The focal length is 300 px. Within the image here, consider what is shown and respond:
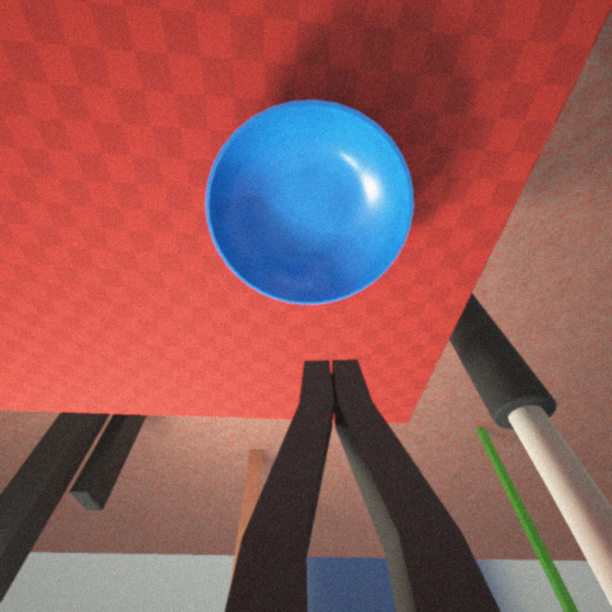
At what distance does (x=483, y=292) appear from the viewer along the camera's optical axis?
122.6 cm

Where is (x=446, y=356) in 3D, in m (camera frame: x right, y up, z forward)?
(0.689, -0.250, 1.461)

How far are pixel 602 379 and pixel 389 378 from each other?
6.098 feet

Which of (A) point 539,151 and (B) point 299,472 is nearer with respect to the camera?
(B) point 299,472

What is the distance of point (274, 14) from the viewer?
201mm

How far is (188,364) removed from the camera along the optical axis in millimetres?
416

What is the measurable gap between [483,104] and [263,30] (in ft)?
0.568

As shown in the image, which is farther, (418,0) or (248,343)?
(248,343)

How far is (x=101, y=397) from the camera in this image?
0.461 meters

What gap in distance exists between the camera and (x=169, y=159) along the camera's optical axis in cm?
25.6

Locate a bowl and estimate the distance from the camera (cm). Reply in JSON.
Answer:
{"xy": [309, 202], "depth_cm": 27.5}

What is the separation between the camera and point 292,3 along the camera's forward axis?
7.80 inches

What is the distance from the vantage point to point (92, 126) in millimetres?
241

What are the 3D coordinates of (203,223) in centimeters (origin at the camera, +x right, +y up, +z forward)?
(-10.0, 8.1, 29.1)

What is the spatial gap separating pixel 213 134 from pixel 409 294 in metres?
0.253

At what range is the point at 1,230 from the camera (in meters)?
0.295

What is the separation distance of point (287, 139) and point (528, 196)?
1090 mm

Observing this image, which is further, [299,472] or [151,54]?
[151,54]
